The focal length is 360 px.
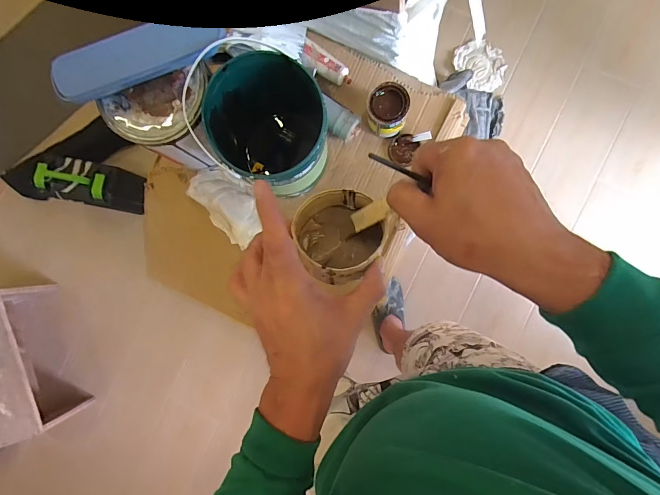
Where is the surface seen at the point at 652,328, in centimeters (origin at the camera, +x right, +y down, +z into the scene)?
(17.4, 4.3, 19.4)

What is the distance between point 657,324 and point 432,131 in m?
0.540

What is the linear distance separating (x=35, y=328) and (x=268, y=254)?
134.5 centimetres

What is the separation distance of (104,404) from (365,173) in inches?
55.21

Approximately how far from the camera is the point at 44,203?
4.087 ft

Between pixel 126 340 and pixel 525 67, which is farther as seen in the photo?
pixel 126 340

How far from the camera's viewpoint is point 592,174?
121.9 centimetres

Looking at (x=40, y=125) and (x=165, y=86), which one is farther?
(x=40, y=125)

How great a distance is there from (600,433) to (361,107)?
59.0cm

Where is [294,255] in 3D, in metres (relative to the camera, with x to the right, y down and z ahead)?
(-0.027, 0.006, 0.279)

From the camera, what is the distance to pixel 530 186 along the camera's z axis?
239mm

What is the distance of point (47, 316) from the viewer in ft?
4.049

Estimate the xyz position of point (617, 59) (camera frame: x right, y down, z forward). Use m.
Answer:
(0.937, -0.614, 1.173)

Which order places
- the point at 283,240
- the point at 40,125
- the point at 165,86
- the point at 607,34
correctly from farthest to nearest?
the point at 40,125 → the point at 607,34 → the point at 165,86 → the point at 283,240

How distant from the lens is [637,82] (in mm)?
1179

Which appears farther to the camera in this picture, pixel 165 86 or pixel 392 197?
pixel 165 86

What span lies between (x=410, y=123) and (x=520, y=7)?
0.861 metres

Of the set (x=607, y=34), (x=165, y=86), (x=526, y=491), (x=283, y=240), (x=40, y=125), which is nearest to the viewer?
(x=526, y=491)

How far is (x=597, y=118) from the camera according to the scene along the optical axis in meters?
1.200

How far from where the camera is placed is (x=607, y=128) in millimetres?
1203

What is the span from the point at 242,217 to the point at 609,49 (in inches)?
52.26

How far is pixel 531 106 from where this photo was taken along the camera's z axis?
1208 millimetres

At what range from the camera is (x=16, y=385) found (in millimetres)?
1033
